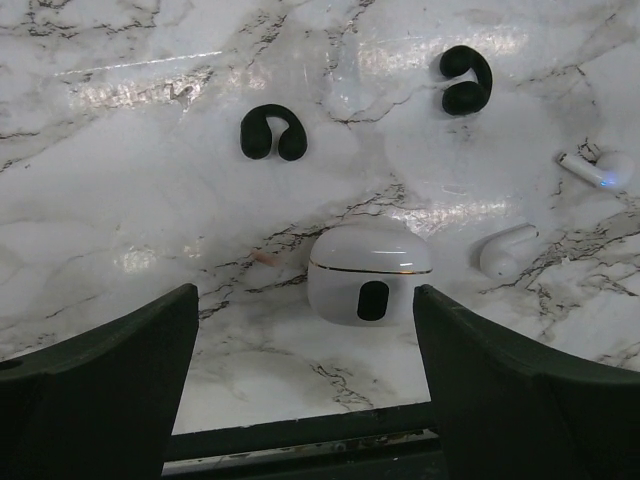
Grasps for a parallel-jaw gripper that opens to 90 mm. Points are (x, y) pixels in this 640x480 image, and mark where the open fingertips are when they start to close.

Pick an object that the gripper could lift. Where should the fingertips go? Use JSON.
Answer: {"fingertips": [[387, 36], [526, 125]]}

